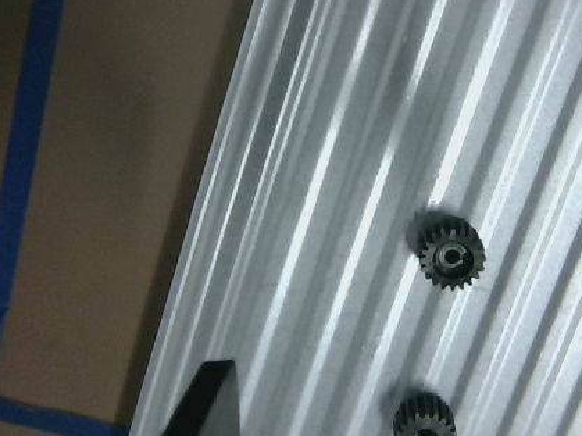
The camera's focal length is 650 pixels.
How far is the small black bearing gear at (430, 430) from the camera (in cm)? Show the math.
True size ≈ 2.1 cm
Edge pixels: (393, 430), (454, 430)
Size in the image = 454 - 393 = 61 px
Depth = focal length × true size / size in the image = 650 × 2.1 / 61 = 22.4 cm
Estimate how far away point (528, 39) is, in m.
0.208
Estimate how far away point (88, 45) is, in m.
0.210
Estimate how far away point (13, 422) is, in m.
0.233
